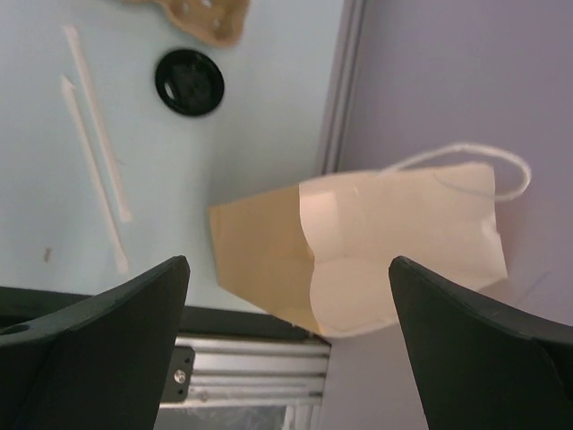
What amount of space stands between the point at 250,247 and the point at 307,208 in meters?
0.125

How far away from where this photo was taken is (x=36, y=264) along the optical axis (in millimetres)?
390

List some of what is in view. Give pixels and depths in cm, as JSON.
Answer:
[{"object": "paper bag", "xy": [376, 242], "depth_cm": 27.4}]

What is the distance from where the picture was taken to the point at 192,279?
0.465m

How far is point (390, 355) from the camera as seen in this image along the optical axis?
450mm

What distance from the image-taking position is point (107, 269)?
16.58 inches

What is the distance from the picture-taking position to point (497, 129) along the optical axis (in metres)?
0.378

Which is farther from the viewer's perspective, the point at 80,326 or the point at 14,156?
the point at 14,156

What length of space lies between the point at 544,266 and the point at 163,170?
1.408ft

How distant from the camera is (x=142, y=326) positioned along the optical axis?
0.103 meters

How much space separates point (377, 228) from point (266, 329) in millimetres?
306

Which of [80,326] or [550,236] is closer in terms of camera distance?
[80,326]

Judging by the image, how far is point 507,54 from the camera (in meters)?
0.386

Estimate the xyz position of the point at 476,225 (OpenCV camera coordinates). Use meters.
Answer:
(0.176, 0.007, 0.329)

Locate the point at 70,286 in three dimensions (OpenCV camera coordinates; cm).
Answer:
(-25.7, 8.0, 40.4)

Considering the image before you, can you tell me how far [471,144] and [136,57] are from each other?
42.0 cm

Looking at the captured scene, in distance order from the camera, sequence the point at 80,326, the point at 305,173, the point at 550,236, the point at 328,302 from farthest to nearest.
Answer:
the point at 305,173, the point at 550,236, the point at 328,302, the point at 80,326

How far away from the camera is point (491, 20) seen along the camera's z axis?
0.413m
